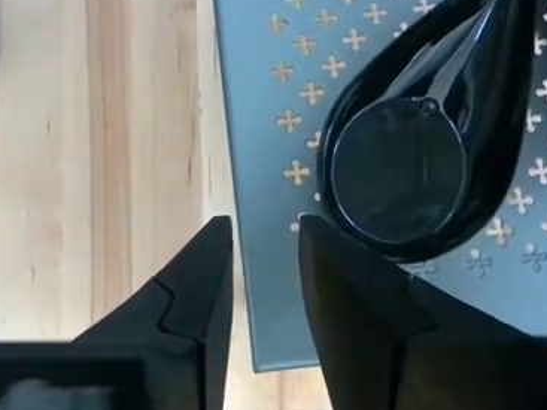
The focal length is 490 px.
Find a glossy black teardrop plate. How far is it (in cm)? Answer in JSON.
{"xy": [422, 130], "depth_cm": 13.8}
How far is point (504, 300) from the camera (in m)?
0.14
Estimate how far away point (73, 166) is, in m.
0.30
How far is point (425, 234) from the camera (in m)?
0.13
